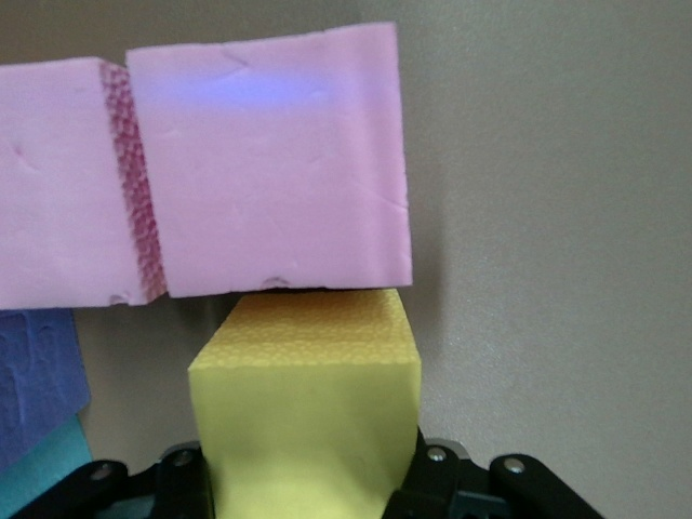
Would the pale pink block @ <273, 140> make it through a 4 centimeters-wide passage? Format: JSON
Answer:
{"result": false}
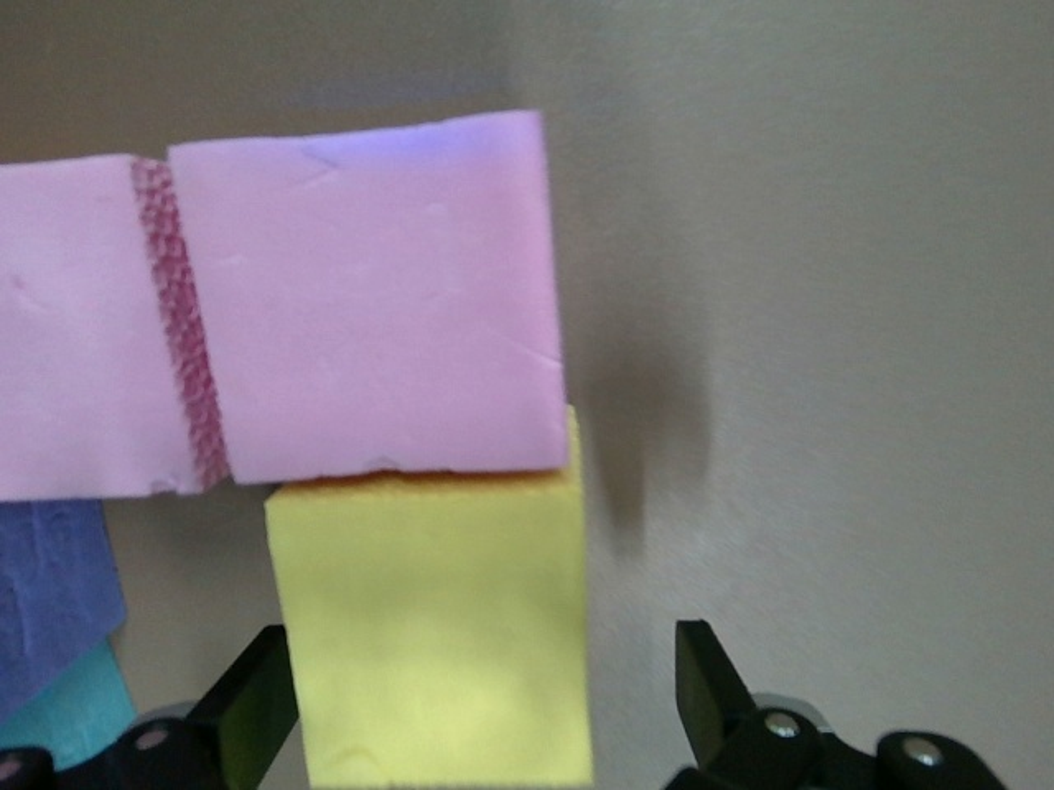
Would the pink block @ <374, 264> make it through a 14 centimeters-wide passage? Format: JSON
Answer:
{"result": true}
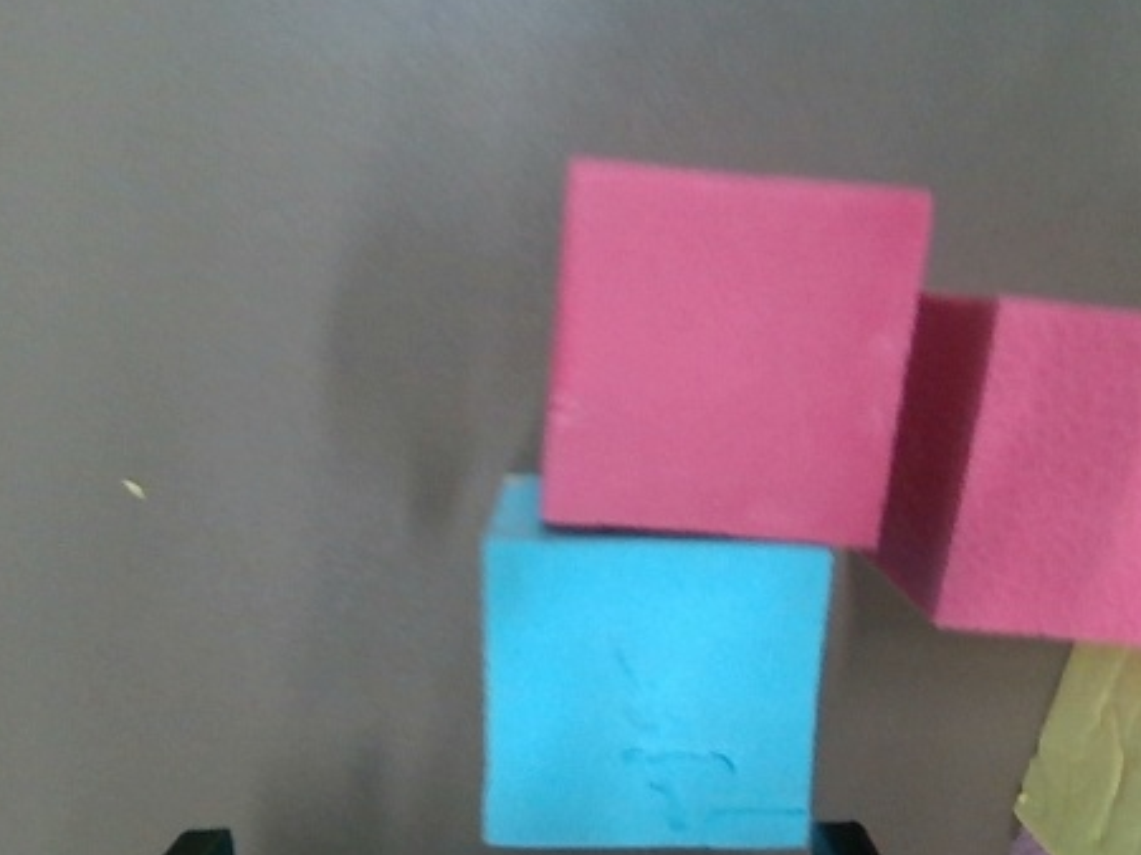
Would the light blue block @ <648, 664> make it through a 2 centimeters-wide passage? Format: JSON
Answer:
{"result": false}
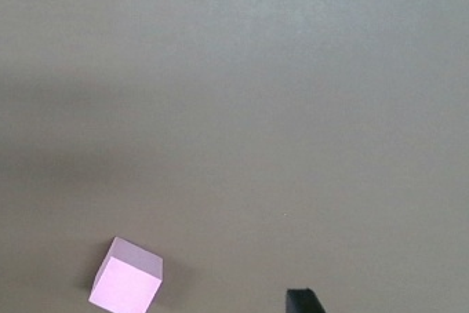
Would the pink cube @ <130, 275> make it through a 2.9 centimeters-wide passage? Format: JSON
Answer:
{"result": false}
